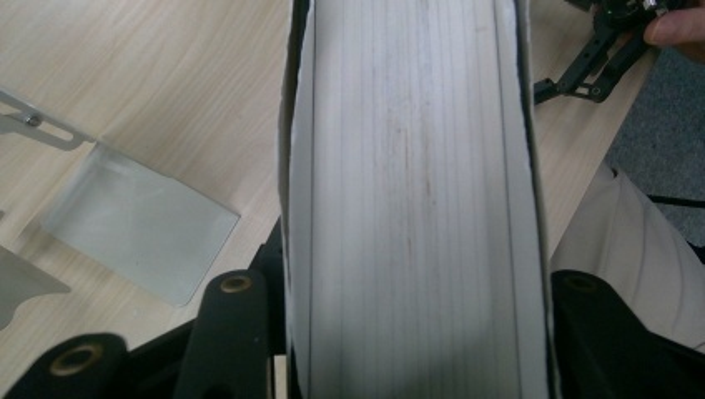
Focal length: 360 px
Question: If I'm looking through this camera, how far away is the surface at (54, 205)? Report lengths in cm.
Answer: 28.7 centimetres

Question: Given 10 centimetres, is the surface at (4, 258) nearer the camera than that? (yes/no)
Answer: no

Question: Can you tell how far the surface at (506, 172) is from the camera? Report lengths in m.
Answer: 0.066 metres

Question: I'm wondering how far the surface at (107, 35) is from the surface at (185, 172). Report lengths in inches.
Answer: 5.7 inches

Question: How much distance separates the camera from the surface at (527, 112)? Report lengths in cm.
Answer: 6.7 centimetres

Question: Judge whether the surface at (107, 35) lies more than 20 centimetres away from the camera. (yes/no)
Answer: yes

